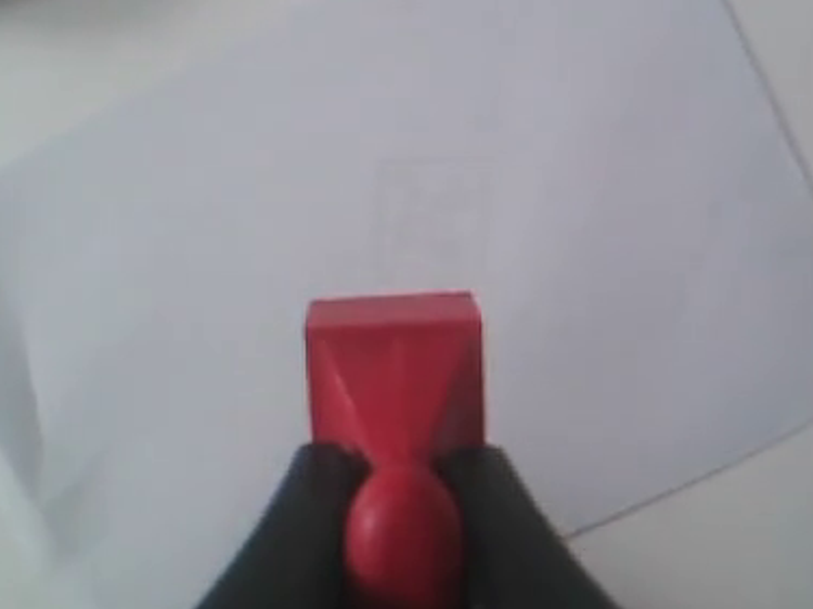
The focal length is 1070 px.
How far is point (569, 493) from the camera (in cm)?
19.4
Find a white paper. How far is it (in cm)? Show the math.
Pixel: (527, 118)
Edges: (30, 495), (768, 101)
Apparent size = √((768 - 30)² + (495 - 101)²) = 837 px
Physical size ≈ 15.0 cm
Distance = focal length · physical size / apparent size = 1070 · 15.0 / 837 = 19.2 cm
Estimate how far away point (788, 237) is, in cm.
19.1
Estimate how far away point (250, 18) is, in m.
0.192
